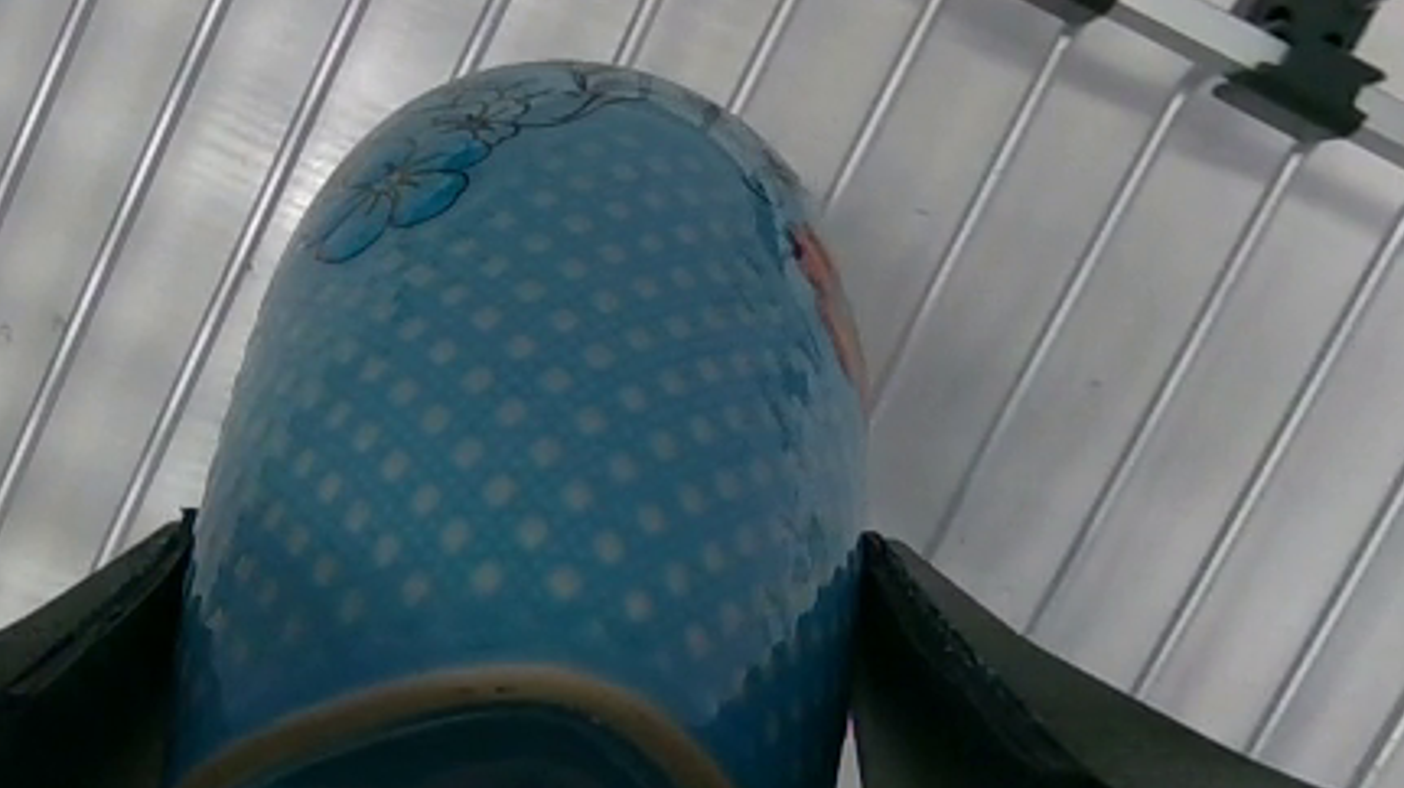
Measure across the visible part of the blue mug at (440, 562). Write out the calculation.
Real size ≈ 6.3 cm
Endpoints: (195, 537), (853, 606)
Apparent size = √((853 - 195)² + (606 - 537)²) = 662 px
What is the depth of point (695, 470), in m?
0.113
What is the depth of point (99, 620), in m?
0.112
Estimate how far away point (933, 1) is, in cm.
26.6
